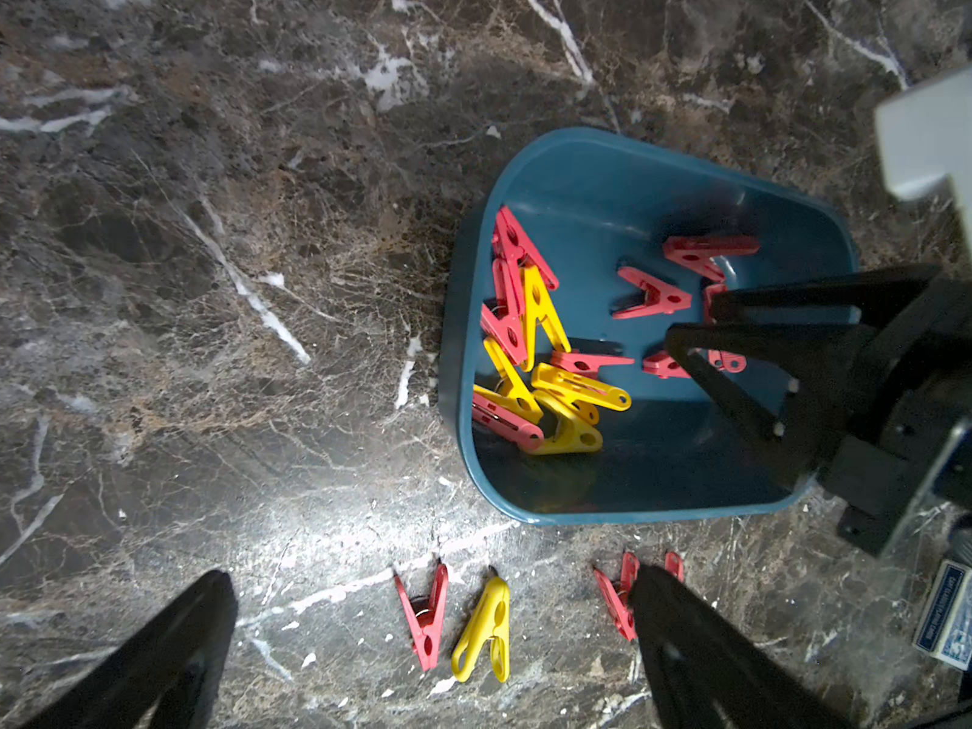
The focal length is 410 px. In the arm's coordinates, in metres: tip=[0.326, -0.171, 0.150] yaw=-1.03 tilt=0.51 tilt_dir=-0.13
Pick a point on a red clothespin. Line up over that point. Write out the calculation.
Red clothespin: at (423, 621)
Spot straight below the gripper: (346, 433)
Gap right in the image ≈ 0.041 m
Gap up in the image ≈ -0.106 m
Image right, in the arm's axes = (cos(yaw), sin(yaw)) = (cos(-1.03), sin(-1.03)) = (0.515, -0.857)
Image up, in the arm's axes = (-sin(yaw), cos(yaw)) = (0.857, 0.515)
Move = gap right × image right + gap up × image up = 0.041 × (0.515, -0.857) + (-0.106) × (0.857, 0.515) = (-0.070, -0.090) m
Target = tip + move = (0.326, -0.171) + (-0.070, -0.090) = (0.256, -0.261) m
Distance to move = √((-0.070)² + (-0.090)²) = 0.114 m
Lined up before moving (within 0.02 m)? 0.114 ≥ 0.02, so no
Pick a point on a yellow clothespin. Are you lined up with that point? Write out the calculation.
Yellow clothespin: at (488, 626)
Spot straight below the gripper: (346, 433)
Gap right in the image ≈ 0.080 m
Gap up in the image ≈ -0.113 m
Image right, in the arm's axes = (cos(yaw), sin(yaw)) = (cos(-1.03), sin(-1.03)) = (0.515, -0.857)
Image up, in the arm's axes = (-sin(yaw), cos(yaw)) = (0.857, 0.515)
Move = gap right × image right + gap up × image up = 0.080 × (0.515, -0.857) + (-0.113) × (0.857, 0.515) = (-0.056, -0.127) m
Target = tip + move = (0.326, -0.171) + (-0.056, -0.127) = (0.270, -0.298) m
Distance to move = √((-0.056)² + (-0.127)²) = 0.139 m
Lined up (within 0.02 m)? 0.139 ≥ 0.02, so no
